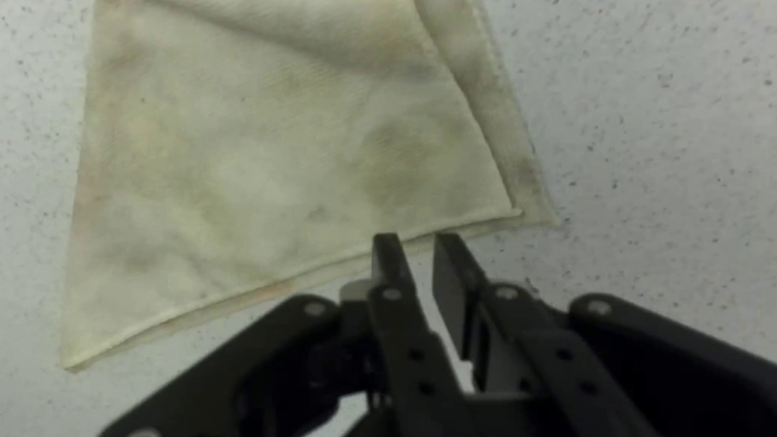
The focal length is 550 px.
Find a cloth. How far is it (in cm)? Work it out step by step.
Position in the image: (302, 125)
Edge pixels: (81, 151), (484, 27)
Size in pixels = √((484 − 81)² + (151 − 27)²) = 422 px
True size ≈ 18.7 cm
Distance = focal length × true size / size in pixels = 550 × 18.7 / 422 = 24.4 cm
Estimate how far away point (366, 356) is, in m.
0.121
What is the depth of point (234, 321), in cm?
30.7
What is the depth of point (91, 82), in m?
0.242
